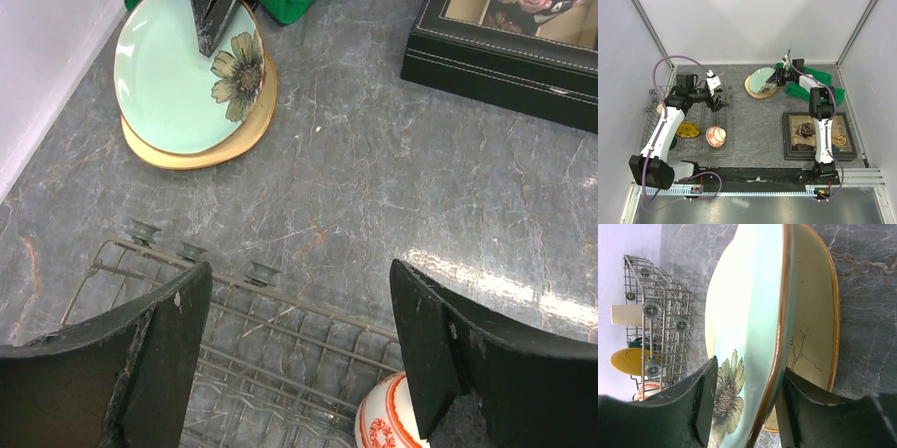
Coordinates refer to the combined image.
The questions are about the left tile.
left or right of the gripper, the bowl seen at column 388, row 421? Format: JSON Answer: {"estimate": "right"}
